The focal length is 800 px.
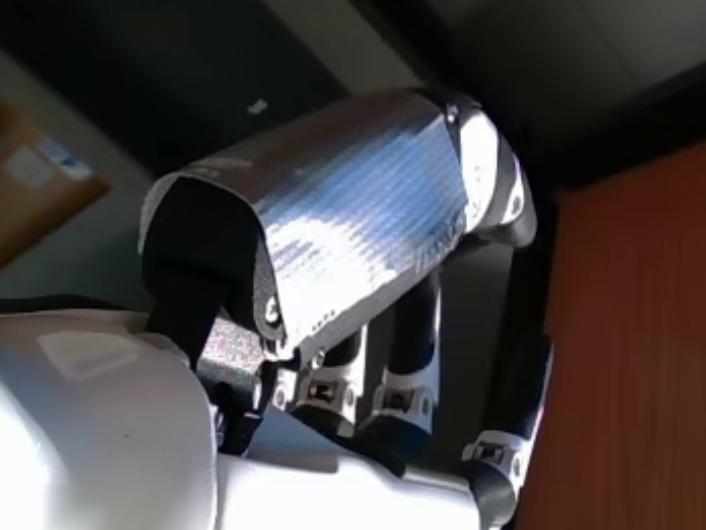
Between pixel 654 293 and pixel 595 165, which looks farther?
pixel 595 165

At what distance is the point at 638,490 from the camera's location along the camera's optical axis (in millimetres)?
615

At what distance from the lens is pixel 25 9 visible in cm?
273.9

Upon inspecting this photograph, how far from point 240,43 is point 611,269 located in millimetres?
2017

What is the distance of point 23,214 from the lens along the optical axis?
437.4cm

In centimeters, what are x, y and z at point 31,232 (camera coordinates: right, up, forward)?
(-177.2, 18.4, 446.3)

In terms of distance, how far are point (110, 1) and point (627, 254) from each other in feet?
7.533

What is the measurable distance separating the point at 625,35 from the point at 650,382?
195.1 centimetres

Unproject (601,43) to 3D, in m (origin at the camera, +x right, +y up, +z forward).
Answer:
(0.770, 0.685, 2.395)

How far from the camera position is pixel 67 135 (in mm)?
2989

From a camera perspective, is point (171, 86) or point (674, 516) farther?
point (171, 86)

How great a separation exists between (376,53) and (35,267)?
9.179 feet

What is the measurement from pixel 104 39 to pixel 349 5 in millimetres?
994

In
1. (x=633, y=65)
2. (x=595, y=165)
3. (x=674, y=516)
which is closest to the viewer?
(x=674, y=516)

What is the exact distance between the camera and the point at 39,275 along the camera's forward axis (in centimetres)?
444.5

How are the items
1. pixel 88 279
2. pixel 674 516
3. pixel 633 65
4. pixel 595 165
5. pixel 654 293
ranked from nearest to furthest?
pixel 674 516 < pixel 654 293 < pixel 595 165 < pixel 633 65 < pixel 88 279

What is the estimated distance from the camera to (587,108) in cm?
259.6

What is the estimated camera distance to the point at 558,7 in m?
2.356

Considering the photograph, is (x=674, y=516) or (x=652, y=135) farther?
(x=652, y=135)

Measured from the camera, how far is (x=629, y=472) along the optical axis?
24.81 inches

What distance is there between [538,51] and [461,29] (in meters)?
0.258

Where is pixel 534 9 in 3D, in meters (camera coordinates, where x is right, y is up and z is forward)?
(0.560, 0.789, 2.389)

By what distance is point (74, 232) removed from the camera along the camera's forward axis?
406.4 cm
